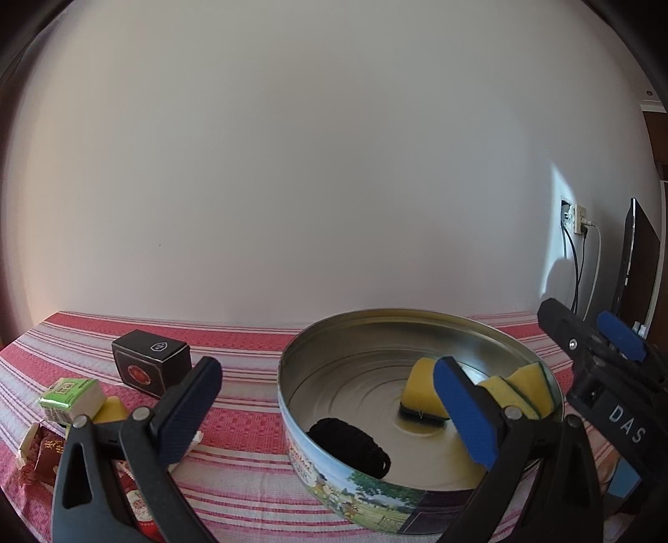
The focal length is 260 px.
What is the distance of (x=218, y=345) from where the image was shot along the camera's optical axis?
34.9 cm

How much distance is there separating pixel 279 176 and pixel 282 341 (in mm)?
248

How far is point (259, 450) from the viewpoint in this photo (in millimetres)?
182

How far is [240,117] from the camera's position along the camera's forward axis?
0.323 metres

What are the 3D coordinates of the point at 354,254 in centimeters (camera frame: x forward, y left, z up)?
(41.2, -4.7, 4.9)

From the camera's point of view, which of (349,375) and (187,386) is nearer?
(187,386)

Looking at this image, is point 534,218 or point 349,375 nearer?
point 349,375

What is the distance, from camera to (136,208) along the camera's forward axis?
343 millimetres

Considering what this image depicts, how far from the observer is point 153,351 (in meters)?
0.210

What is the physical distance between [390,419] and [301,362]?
0.108 metres

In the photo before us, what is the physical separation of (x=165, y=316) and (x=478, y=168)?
64.8cm

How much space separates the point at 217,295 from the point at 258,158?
23.1cm

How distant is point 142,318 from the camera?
0.403 m

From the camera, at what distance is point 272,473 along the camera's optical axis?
0.160 m

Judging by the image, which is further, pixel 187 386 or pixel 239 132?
pixel 239 132

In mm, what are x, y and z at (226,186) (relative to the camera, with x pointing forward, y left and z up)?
(356, 152, 150)

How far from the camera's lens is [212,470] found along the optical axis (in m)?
0.152

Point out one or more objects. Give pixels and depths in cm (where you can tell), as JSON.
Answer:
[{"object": "tin", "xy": [359, 472], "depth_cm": 10.1}, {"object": "sponge", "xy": [111, 412]}]
